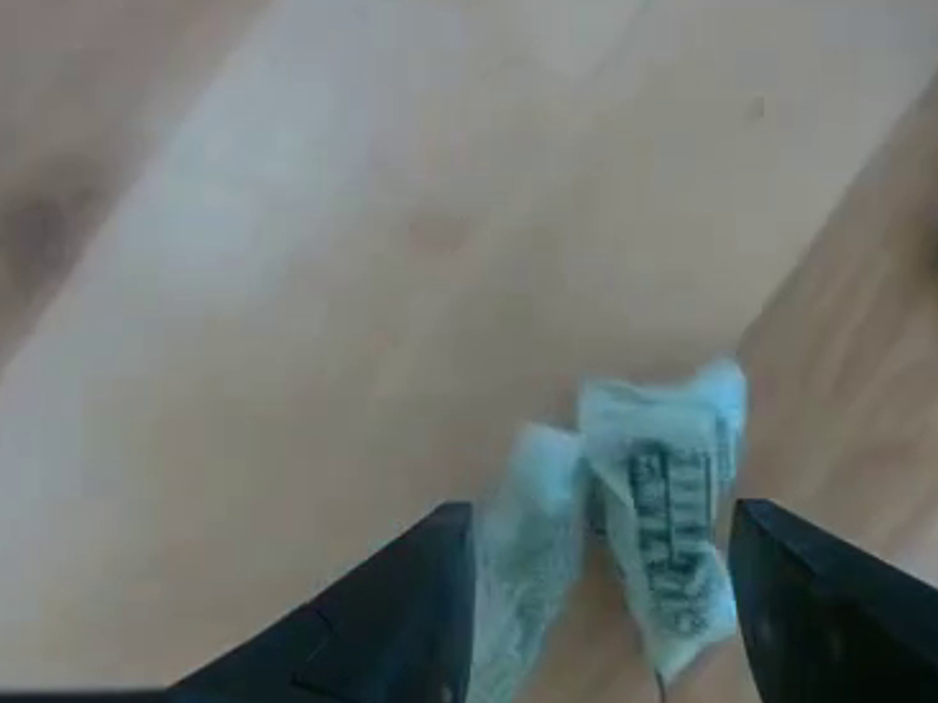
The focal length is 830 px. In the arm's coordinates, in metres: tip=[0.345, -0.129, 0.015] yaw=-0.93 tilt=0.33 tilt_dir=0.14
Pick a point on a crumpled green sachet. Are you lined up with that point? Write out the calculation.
Crumpled green sachet: at (653, 515)
Going straight down, the gripper lands at: (592, 519)
Offset right in the image ≈ 0.008 m
Offset up in the image ≈ 0.001 m
Image right, in the arm's axes = (cos(yaw), sin(yaw)) = (cos(-0.93), sin(-0.93)) = (0.598, -0.802)
Image up, in the arm's axes = (-sin(yaw), cos(yaw)) = (0.802, 0.598)
Move = offset right × image right + offset up × image up = 0.008 × (0.598, -0.802) + 0.001 × (0.802, 0.598) = (0.006, -0.006) m
Target = tip + move = (0.345, -0.129) + (0.006, -0.006) = (0.351, -0.135) m
Distance to move = √(0.006² + (-0.006)²) = 0.008 m
Lined up (within 0.02 m)? 0.008 < 0.02, so yes
